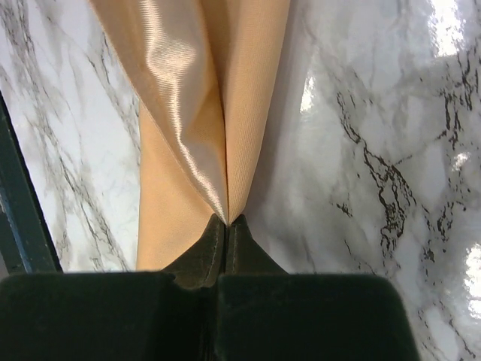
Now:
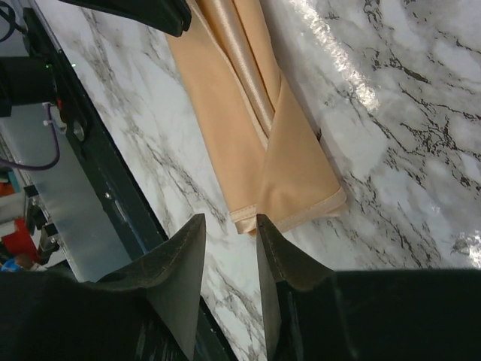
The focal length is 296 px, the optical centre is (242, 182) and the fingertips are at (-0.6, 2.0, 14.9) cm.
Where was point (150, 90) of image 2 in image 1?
[84, 107]
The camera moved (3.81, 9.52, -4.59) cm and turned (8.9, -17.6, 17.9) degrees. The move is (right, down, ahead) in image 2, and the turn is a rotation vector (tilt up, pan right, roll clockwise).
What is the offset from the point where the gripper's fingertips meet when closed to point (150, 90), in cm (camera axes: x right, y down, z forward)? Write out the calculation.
Match in image 1: (84, 107)
Lens distortion: small
Without the rotation = (84, 107) rotated by (-8.9, 17.6, -17.9) degrees = (181, 192)
Parallax in y = 192 - 90 = 102 px
Pixels from centre = 192 - 182 = 10 px
Depth = (focal length * move down - pixels from centre * move ahead) / parallax = (296 * 9.52 - 10 * (-4.59)) / 102 = (2817.92 - (-45.9)) / 102 = 2863.82 / 102 = 28.1 cm
Right of the camera = (x - centre x) * depth / focal length = (150 - 242) * 28.1 / 296 = -8.7 cm
Down from the camera = (y - centre y) * depth / focal length = (90 - 182) * 28.1 / 296 = -8.7 cm
Offset = (right, down, depth) - fingertips = (-8.7, -8.7, 28.1) - (-0.6, 2.0, 14.9) = (-8.1, -10.7, 13.2) cm
Between the fingers? no
